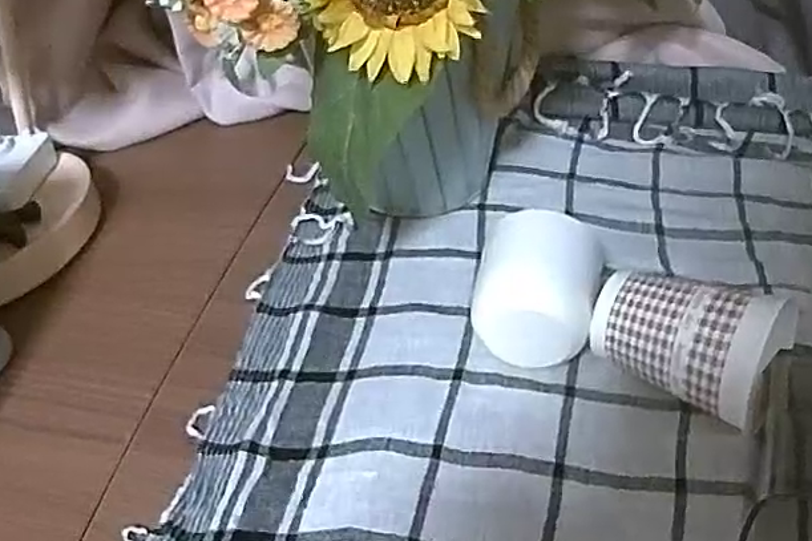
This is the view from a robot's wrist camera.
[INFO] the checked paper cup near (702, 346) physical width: 5.7 cm
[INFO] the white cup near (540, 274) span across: 6.0 cm
